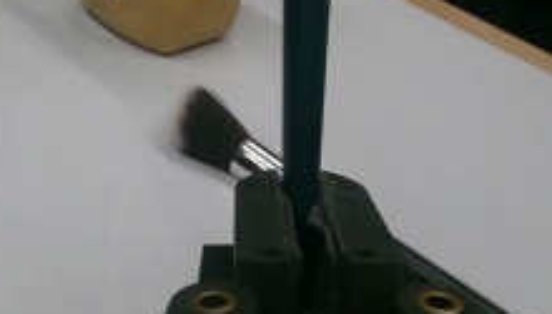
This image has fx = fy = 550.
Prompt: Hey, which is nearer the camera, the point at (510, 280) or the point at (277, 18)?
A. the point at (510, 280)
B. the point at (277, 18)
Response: A. the point at (510, 280)

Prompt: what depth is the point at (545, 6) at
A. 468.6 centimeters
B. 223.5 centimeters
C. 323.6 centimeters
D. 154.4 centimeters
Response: D. 154.4 centimeters

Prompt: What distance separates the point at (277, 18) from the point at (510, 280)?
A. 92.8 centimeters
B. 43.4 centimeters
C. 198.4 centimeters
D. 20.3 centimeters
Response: D. 20.3 centimeters

